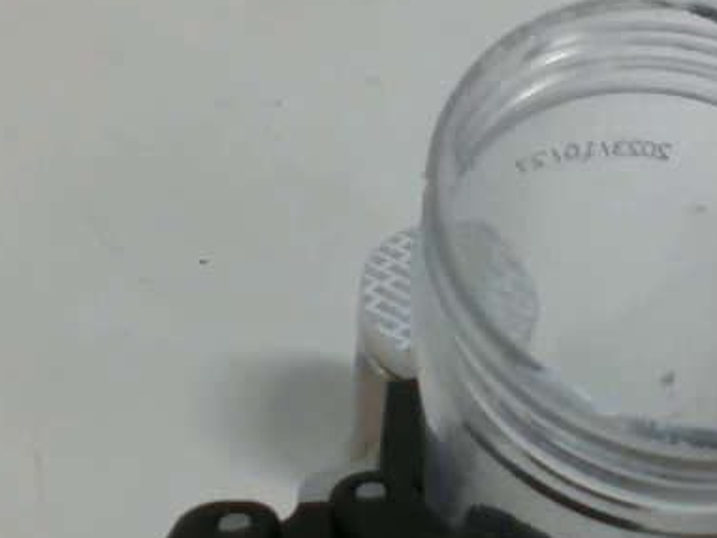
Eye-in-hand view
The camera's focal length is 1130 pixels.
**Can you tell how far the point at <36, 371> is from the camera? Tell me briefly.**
Measured from the camera, the point at <36, 371> is 51.9 cm away.

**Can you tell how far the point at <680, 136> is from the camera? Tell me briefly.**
Measured from the camera, the point at <680, 136> is 17.6 cm away.

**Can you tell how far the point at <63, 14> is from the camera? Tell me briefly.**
Measured from the camera, the point at <63, 14> is 66.6 cm away.

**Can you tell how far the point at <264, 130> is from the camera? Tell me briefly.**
Measured from the camera, the point at <264, 130> is 61.8 cm away.

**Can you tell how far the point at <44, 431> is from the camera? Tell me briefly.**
Measured from the camera, the point at <44, 431> is 50.0 cm away.

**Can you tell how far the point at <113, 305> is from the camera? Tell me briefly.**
Measured from the camera, the point at <113, 305> is 54.2 cm away.

